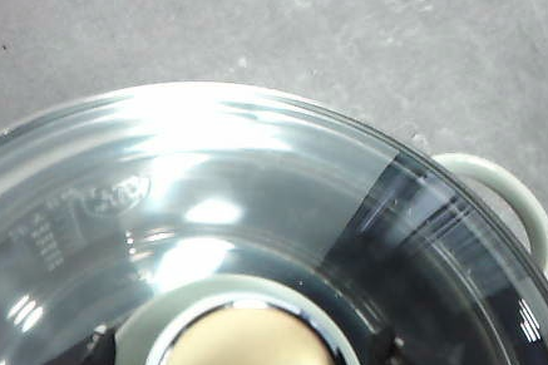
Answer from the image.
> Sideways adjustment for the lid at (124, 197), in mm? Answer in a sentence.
The side offset from the fingertips to the lid at (124, 197) works out to 48mm left.
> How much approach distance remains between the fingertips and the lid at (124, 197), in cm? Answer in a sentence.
Ignoring sideways offset, the lid at (124, 197) is ahead of the fingertips along the approach axis by 10.5cm.
